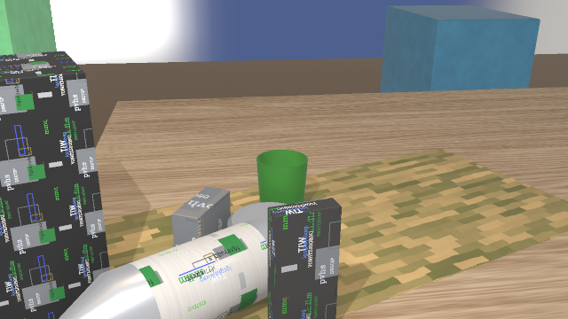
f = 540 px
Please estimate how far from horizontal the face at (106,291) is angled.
About 30°
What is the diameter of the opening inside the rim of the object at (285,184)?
About 5.6cm
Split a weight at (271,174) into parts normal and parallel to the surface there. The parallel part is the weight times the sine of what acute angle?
About 86°
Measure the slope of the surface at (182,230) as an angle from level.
About 90°
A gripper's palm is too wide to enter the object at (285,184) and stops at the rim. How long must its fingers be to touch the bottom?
About 6.0cm
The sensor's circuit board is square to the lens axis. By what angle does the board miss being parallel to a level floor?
About 69°
